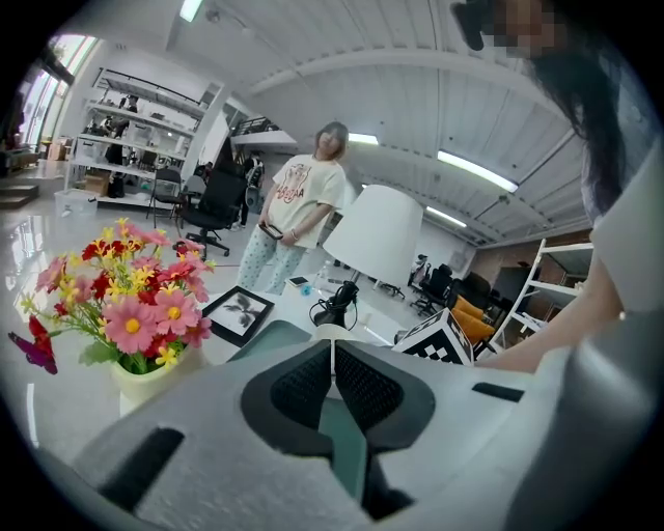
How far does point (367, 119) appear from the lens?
2.158 metres

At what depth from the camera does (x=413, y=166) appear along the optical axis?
117.24 inches

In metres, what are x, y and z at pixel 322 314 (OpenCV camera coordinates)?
(-0.027, 0.136, 0.408)

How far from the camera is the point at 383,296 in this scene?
3274mm

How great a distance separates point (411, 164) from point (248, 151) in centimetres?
560.9

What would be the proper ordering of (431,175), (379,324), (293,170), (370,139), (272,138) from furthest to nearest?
1. (272,138)
2. (431,175)
3. (370,139)
4. (379,324)
5. (293,170)

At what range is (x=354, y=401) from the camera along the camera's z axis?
81 mm

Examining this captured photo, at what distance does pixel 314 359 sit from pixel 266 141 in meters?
5.911

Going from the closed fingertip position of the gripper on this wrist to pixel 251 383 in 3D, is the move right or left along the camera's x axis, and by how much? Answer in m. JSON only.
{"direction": "left", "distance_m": 0.043}

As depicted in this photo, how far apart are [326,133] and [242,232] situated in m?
2.562

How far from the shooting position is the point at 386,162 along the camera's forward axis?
337.0 centimetres

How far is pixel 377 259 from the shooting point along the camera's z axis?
0.888 ft

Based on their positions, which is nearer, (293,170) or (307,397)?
(307,397)

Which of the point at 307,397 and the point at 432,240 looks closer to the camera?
the point at 307,397

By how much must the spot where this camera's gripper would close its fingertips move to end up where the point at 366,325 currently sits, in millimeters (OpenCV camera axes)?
(216, 344, 861)

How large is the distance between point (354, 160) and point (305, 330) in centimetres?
489.3

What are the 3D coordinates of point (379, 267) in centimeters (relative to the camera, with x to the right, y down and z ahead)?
(8.3, 0.5, 27.1)

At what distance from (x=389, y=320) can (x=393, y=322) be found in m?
0.045

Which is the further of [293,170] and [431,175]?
[431,175]

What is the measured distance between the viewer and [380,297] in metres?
3.126

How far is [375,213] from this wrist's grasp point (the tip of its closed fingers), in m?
0.235

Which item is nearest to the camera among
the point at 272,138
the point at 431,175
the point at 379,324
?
the point at 379,324

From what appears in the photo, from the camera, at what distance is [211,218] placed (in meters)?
1.481

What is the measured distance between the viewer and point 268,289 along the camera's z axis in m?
1.115

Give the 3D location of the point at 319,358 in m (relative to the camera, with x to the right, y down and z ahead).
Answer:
(-0.008, 0.058, 0.088)

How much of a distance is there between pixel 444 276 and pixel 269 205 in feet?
12.103

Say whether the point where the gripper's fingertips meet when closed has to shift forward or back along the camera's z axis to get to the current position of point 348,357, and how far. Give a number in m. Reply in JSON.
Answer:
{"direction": "back", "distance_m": 0.022}
